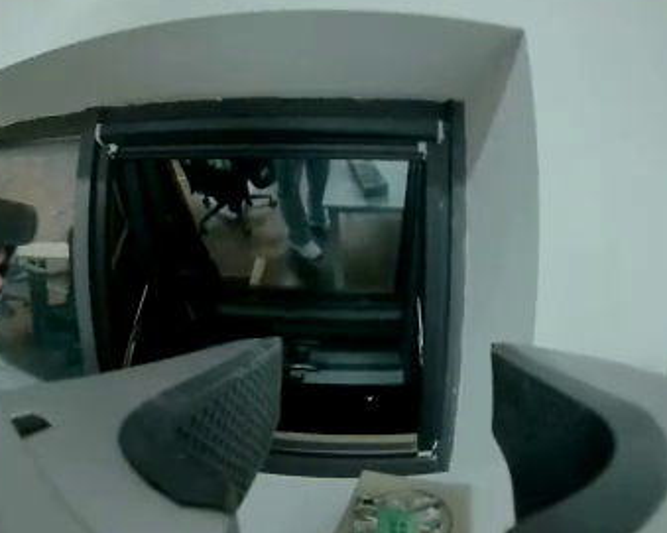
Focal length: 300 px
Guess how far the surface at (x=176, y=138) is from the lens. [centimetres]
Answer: 63.5
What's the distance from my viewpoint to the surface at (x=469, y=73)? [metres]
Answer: 0.419
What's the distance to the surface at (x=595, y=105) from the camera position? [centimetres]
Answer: 27.0
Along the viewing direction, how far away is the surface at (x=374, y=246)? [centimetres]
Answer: 148.4
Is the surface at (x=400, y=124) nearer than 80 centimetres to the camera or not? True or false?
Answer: True.
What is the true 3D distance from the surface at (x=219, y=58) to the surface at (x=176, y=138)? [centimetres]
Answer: 27.9
